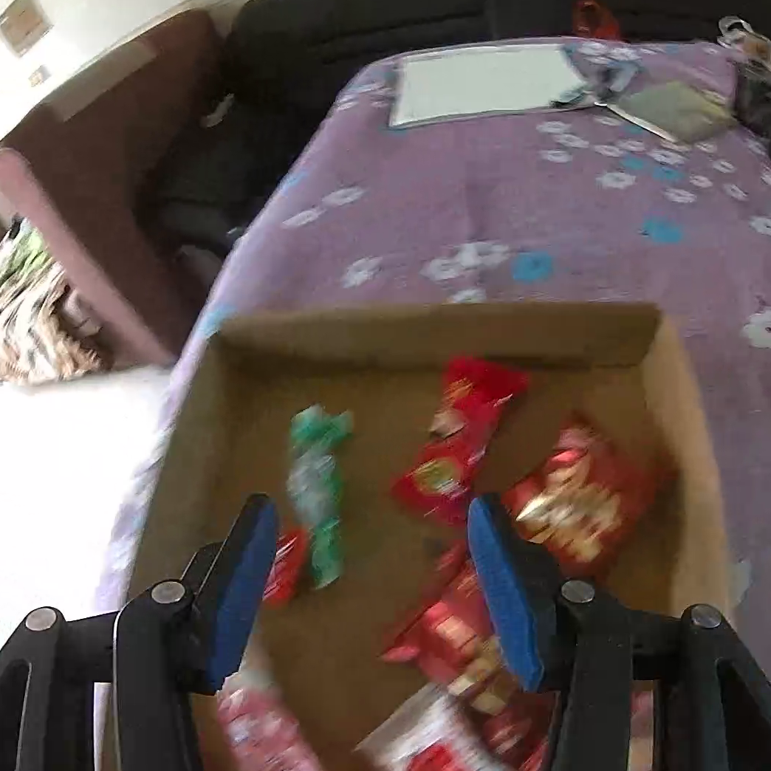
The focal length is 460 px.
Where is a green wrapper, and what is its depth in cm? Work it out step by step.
Position in the image: (314, 482)
Edge pixels: (289, 494), (340, 497)
Size in pixels = √((340 − 289)² + (497 − 494)²) = 51 px
Actual size ≈ 1.9 cm
Distance from the camera = focal length × actual size ÷ size in pixels = 460 × 1.9 ÷ 51 = 17.1 cm
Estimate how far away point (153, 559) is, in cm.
16.0
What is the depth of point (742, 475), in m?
0.14
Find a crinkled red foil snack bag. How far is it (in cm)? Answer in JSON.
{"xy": [478, 389], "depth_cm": 17.5}
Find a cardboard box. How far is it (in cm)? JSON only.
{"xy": [614, 362], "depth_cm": 17.1}
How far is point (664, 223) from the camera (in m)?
0.22
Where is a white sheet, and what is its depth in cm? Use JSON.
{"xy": [487, 79], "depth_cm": 36.8}
